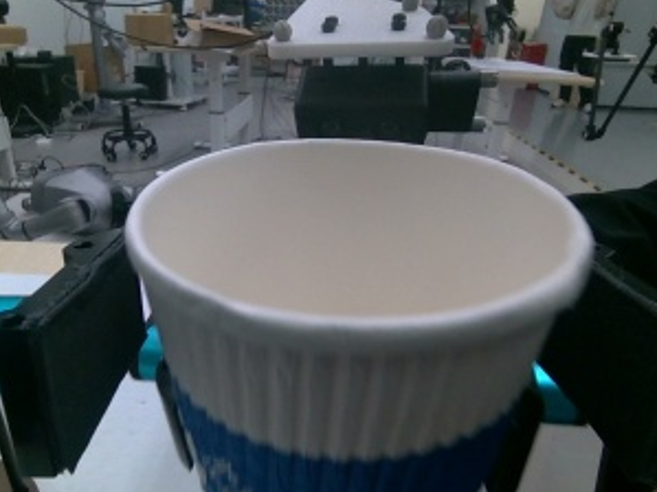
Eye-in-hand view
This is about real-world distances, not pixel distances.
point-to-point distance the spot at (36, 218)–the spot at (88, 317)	195.1 centimetres.
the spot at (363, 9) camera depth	15.2 centimetres.
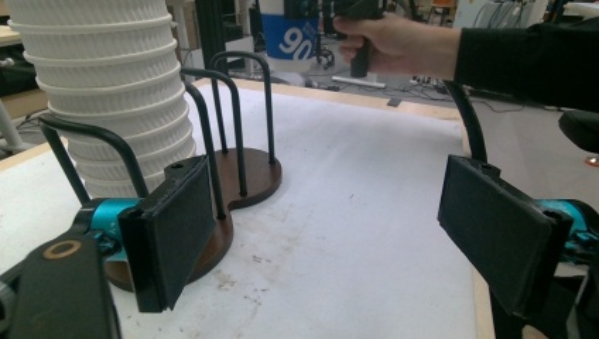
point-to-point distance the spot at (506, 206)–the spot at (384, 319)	16.3 centimetres.
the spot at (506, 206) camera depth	7.3 centimetres.
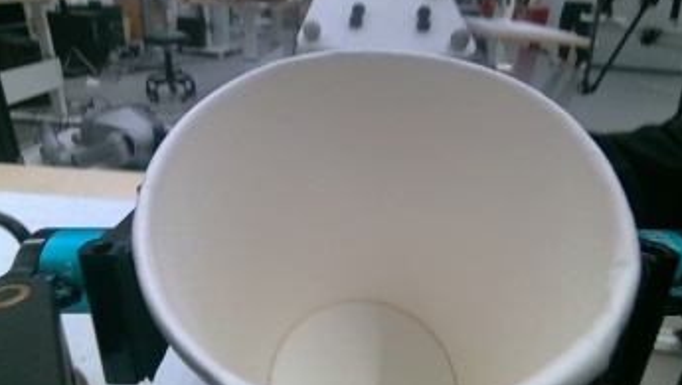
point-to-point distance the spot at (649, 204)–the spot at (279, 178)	30.8 centimetres.
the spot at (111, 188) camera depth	51.9 centimetres.
